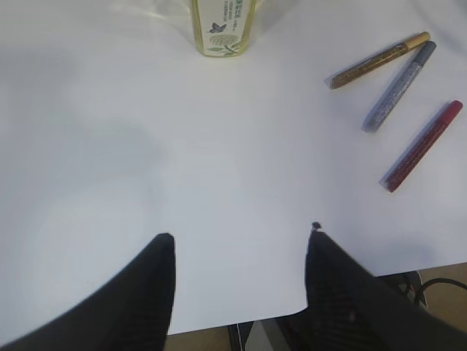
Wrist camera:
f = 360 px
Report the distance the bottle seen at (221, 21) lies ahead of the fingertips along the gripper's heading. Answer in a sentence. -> To be level with the bottle seen at (221, 21), the gripper must still advance 24.8 cm.
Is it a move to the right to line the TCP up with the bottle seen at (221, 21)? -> No
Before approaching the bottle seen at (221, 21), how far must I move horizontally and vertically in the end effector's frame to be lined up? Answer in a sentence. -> The sideways and vertical offset from the gripper's axis to the bottle seen at (221, 21) is 1.5 cm to the left and 7.6 cm up.
